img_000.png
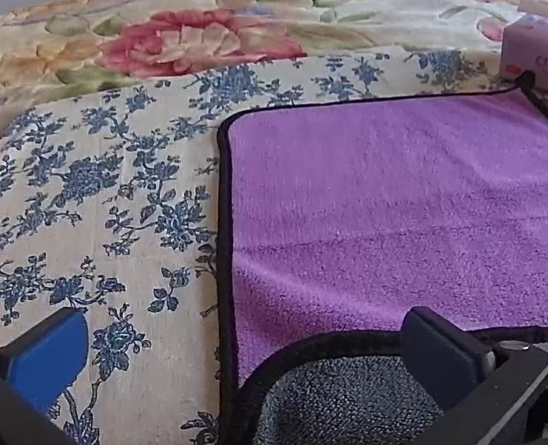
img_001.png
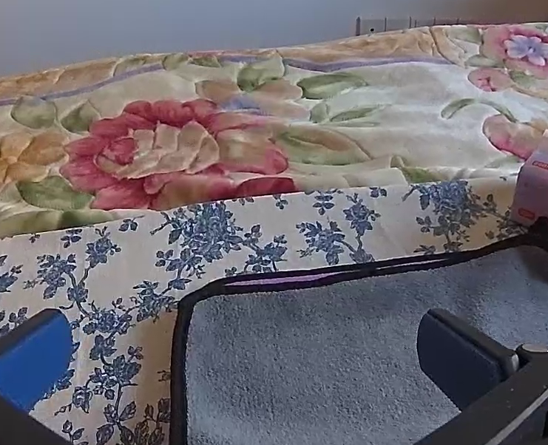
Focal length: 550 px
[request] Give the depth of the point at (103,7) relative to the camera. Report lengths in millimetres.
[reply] 1455 millimeters
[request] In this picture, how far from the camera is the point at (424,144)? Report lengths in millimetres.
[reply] 622 millimeters
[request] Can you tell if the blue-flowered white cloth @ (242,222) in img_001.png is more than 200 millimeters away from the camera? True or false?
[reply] true
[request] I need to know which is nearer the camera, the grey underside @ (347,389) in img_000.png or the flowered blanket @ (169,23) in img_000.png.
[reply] the grey underside
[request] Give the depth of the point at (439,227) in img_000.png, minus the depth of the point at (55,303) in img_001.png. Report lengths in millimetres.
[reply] -76 millimeters
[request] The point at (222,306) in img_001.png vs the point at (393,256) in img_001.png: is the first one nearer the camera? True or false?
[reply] true
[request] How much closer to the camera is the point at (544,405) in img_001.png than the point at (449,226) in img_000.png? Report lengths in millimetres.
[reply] 243 millimeters
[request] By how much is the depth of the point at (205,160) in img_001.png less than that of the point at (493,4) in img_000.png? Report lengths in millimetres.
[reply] 163 millimeters
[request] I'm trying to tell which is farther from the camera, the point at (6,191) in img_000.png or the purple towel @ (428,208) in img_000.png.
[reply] the point at (6,191) in img_000.png
